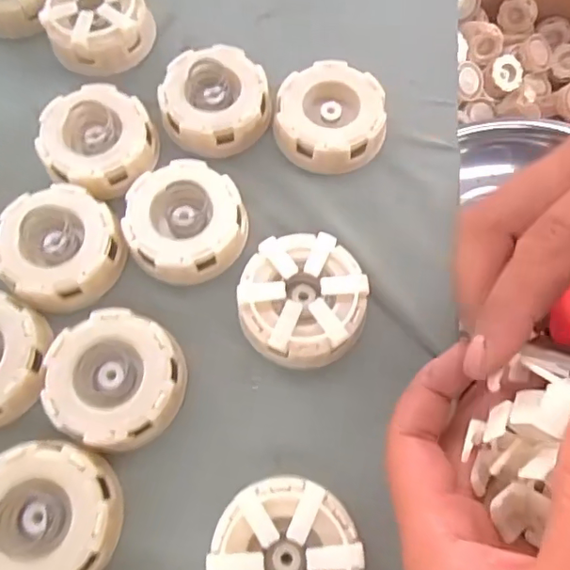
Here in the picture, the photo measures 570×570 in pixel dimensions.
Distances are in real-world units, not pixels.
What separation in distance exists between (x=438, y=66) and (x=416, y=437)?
0.779 ft

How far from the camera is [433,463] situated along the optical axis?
19.6 centimetres

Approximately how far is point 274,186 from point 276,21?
0.407ft

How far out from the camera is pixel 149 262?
0.27 metres

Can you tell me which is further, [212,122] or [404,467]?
[212,122]

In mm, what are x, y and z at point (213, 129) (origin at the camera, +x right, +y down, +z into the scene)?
(-39, -84, 292)

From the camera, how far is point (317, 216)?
0.967 ft

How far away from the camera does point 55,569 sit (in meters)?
0.22

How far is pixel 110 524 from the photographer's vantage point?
0.742 feet

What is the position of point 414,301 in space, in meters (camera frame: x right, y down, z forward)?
(0.064, 0.008, 0.269)

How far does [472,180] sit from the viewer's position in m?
0.80

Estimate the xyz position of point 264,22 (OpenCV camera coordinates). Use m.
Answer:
(-0.013, -0.169, 0.347)

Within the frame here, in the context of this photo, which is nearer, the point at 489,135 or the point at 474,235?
the point at 474,235

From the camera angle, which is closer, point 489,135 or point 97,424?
point 97,424

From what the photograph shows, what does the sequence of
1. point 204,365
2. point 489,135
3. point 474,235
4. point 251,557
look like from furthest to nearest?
point 489,135
point 204,365
point 251,557
point 474,235

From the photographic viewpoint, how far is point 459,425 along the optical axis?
0.714ft

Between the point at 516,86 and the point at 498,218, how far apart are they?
851 mm

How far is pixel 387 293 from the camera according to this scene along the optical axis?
0.27 m

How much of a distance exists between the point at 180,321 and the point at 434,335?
12.5 cm

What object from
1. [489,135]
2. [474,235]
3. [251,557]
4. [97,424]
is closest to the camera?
[474,235]

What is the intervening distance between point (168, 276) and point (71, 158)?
0.266 ft

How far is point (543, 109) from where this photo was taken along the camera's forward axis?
0.92m

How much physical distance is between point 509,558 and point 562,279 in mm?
86
